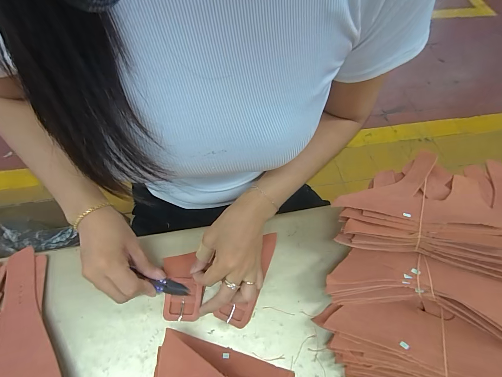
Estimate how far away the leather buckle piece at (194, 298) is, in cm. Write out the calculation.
Edges: (186, 253), (185, 321)
Physical size ≈ 9.1 cm
Size in pixels = √((186 - 185)² + (321 - 253)²) = 68 px
Focal length ≈ 260 px
Depth = focal length × physical size / size in pixels = 260 × 9.1 / 68 = 34.8 cm
